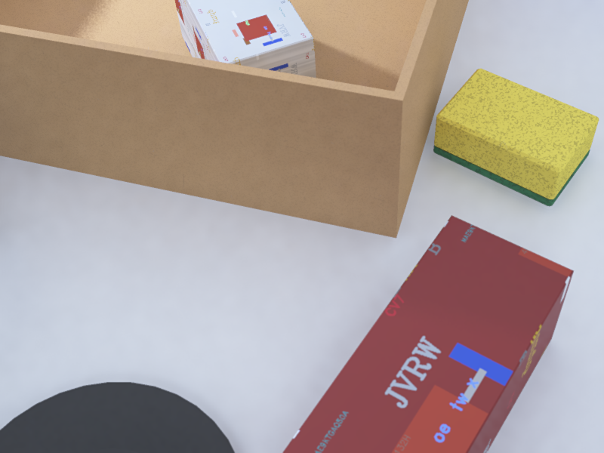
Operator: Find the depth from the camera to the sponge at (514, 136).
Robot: 55.5 cm or so.
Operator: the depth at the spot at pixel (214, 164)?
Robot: The spot at pixel (214, 164) sits about 55.2 cm away.
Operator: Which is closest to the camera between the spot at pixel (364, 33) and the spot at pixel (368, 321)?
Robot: Should be the spot at pixel (368, 321).
